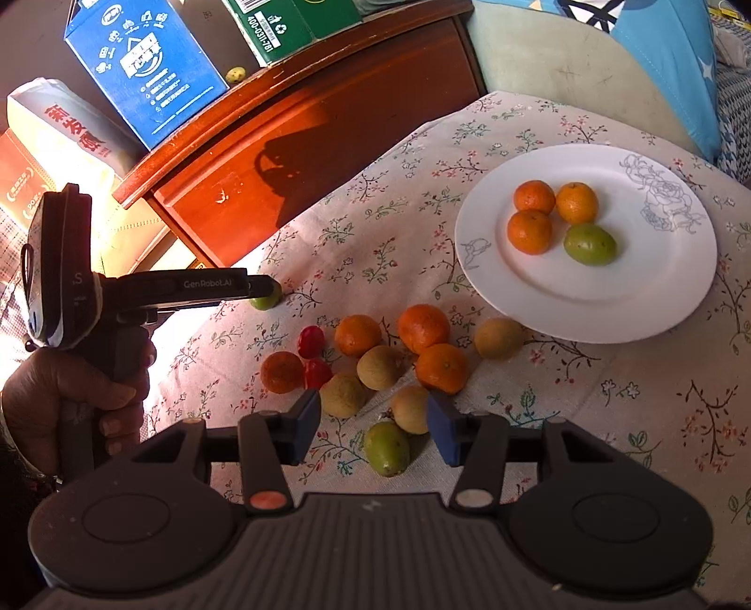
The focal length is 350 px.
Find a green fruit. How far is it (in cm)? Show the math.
Pixel: (386, 447)
Edge pixels: (364, 453), (410, 444)
Apparent span = √((410 − 364)² + (453 − 444)²) = 47 px
Actual span ≈ 2.5 cm
Depth = focal length × actual span ÷ apparent span = 350 × 2.5 ÷ 47 = 18.6 cm
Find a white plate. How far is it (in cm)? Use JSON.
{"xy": [586, 323], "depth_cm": 17.2}
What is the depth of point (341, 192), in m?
0.387
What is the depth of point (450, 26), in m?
0.327
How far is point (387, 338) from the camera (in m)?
0.244
